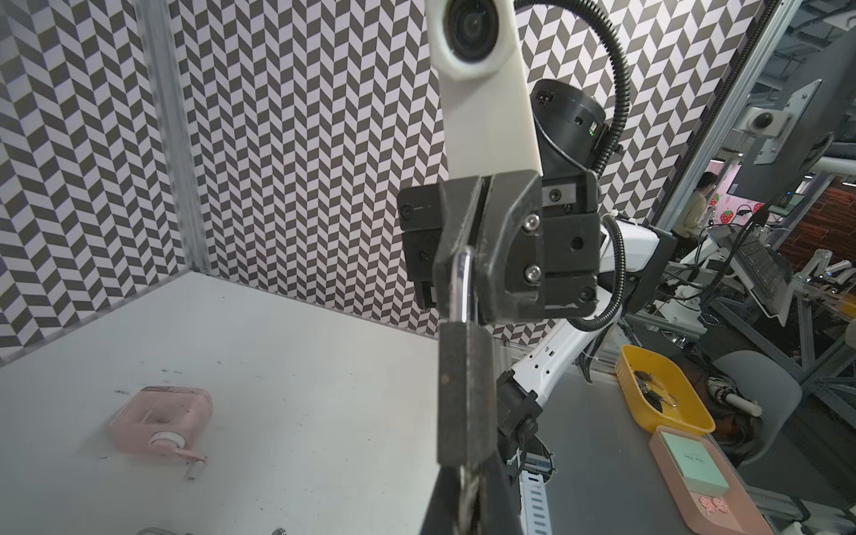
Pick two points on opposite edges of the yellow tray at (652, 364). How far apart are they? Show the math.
Actual size ~ 22.6 cm
Opposite edges: (627, 345), (680, 430)
Size in pixels = sqrt((680 - 627)**2 + (430 - 345)**2) = 100 px
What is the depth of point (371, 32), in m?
0.529
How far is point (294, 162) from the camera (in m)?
0.639
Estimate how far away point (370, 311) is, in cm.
80.1
